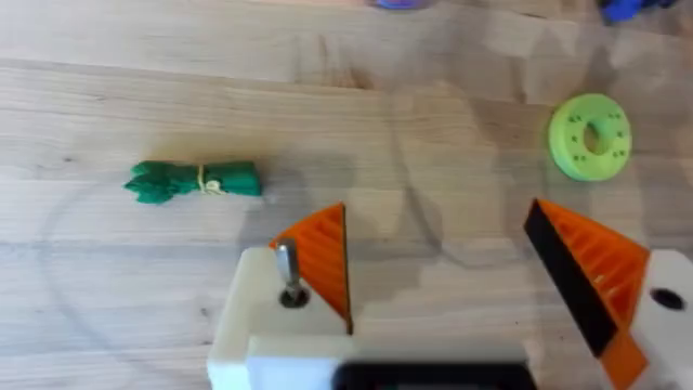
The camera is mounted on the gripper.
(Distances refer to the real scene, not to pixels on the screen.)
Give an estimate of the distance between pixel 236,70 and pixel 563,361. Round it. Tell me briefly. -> roughly 44 centimeters
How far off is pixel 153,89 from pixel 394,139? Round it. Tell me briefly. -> About 21 centimeters, straight-line.
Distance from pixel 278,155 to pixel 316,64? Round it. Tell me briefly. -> Best guess: 9 centimeters.
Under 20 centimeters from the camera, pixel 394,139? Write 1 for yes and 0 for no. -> 0
